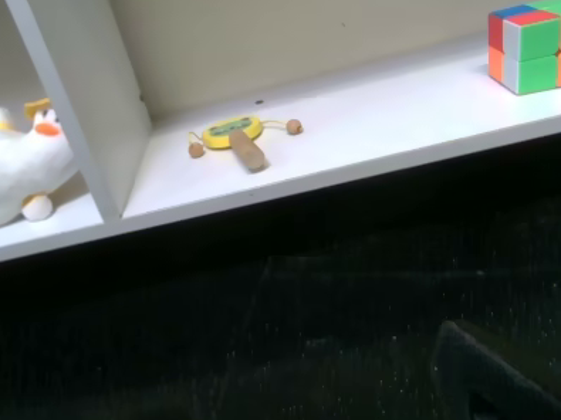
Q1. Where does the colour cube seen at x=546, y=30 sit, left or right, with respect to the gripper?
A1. Right, no doubt.

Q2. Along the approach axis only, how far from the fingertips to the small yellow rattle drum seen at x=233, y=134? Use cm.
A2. 27.5cm ahead.

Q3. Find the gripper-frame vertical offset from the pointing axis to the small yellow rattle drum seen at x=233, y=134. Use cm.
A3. It's 7.5cm down.

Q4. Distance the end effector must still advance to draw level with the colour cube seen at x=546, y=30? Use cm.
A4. Around 24.3cm to go.

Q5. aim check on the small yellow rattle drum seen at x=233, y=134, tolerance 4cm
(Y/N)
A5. N.

